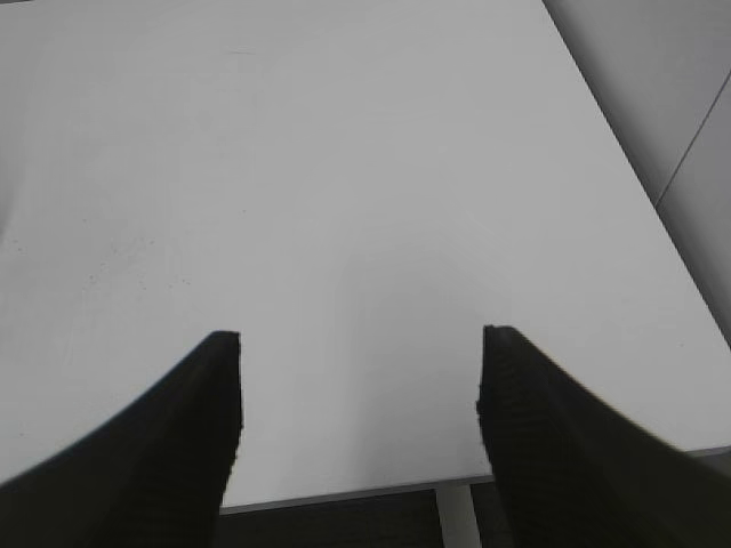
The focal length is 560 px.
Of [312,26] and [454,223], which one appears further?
[312,26]

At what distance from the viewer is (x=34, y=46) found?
0.592 metres

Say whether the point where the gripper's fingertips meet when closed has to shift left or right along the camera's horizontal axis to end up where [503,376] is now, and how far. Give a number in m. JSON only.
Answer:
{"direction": "right", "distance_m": 0.026}

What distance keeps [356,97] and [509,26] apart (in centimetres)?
18.2

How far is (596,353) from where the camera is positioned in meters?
0.364

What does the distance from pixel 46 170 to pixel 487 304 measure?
38.6 cm

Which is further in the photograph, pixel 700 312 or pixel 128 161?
pixel 128 161

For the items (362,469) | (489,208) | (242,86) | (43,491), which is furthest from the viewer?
(242,86)

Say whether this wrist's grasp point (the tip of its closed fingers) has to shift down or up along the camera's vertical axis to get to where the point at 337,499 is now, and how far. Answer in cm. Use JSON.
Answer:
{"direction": "down", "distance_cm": 11.7}

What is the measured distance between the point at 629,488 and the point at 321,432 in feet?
0.973

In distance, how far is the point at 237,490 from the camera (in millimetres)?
328

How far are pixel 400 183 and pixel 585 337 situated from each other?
18.4cm

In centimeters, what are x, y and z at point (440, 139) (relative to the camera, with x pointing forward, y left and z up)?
(48.4, -6.2, 9.8)

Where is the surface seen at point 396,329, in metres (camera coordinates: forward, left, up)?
(0.381, -0.019, -0.052)

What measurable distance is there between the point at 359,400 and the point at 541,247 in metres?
0.176

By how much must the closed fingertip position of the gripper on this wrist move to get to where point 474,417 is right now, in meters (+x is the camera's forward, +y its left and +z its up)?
(0.223, -0.066, -0.075)

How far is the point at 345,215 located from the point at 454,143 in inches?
4.66

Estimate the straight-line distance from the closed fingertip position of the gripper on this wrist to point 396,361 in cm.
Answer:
25.2

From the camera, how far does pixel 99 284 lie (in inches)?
16.29

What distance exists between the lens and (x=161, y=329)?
1.280 feet

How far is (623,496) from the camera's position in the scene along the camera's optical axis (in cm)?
6.4

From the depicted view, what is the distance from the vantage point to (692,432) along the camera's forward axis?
0.333 metres

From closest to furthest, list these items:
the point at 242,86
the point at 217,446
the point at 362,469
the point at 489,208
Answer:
the point at 217,446
the point at 362,469
the point at 489,208
the point at 242,86

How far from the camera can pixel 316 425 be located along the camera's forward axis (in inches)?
13.66

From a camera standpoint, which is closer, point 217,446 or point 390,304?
point 217,446

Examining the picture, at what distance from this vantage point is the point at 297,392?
360 millimetres

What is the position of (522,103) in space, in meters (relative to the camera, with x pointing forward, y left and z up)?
(0.504, -0.138, 0.135)
